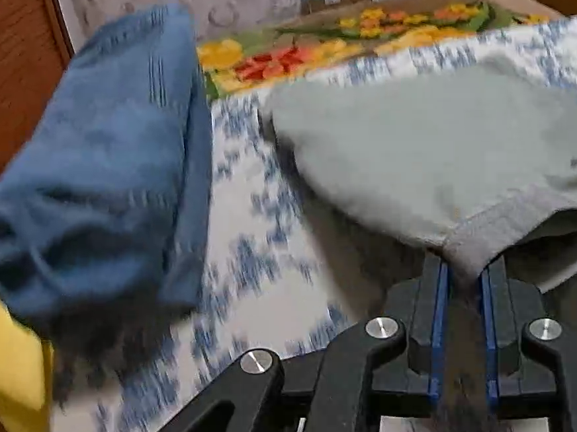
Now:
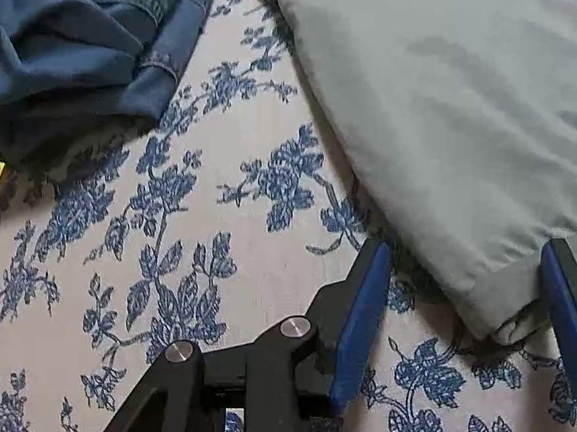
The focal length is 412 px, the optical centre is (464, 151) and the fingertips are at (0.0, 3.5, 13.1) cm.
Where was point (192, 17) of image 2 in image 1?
[200, 192]
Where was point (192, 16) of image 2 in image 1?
[200, 191]
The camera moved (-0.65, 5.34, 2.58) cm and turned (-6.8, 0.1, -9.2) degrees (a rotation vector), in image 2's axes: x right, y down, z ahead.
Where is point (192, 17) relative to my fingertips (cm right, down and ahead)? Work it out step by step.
Same point in image 1: (200, 192)
Lens distortion: too large to triangulate
Depth by eye ≈ 19.8 cm
Right of the camera ≈ -16.4 cm
Down from the camera ≈ -8.1 cm
From the fingertips = (right, down, depth) - fingertips = (-16.4, -8.1, 19.8) - (0.0, 3.5, 13.1) = (-16.4, -11.6, 6.7) cm
Would closing now pinch that exact spot? no
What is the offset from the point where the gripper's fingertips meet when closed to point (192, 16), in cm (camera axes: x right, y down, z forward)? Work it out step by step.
Same point in image 1: (200, 191)
Lens distortion: too large to triangulate
Depth by eye ≈ 19.8 cm
Right of the camera ≈ -16.4 cm
Down from the camera ≈ -8.1 cm
From the fingertips = (right, down, depth) - fingertips = (-16.4, -8.1, 19.8) - (0.0, 3.5, 13.1) = (-16.4, -11.6, 6.7) cm
Would closing now pinch that exact spot? no
